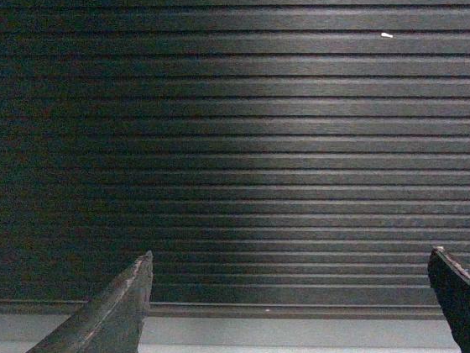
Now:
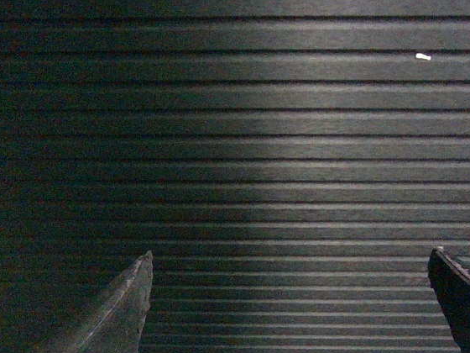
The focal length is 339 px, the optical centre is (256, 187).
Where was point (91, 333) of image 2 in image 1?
on the gripper
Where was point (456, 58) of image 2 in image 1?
[400, 34]
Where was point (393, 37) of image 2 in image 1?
[352, 19]
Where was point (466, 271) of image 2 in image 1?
on the gripper
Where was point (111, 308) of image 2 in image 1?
on the gripper
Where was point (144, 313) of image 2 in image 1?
on the gripper
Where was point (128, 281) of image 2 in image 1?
on the gripper
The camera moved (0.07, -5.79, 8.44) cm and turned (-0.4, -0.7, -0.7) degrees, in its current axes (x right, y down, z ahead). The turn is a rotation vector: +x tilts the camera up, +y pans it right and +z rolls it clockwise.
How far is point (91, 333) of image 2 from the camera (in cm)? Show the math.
In image 1: it moves with the camera, so can't triangulate
Estimated depth ≈ 7.0 cm
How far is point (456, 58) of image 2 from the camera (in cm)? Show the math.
In image 1: (400, 34)
Lens distortion: small
With the camera's turn undone = (400, 34) rotated by (0.4, 0.7, 0.7) degrees = (407, 32)
Disparity in x = 407 - 456 = -49 px
Pixels from centre = 407 - 256 = 151 px
Depth = (focal length * move right - pixels from centre * move ahead) / disparity = (339 * 0.07 - 151 * 8.44) / (-49) = (23.73 - 1274.44) / (-49) = -1250.71 / (-49) = 25.5 cm
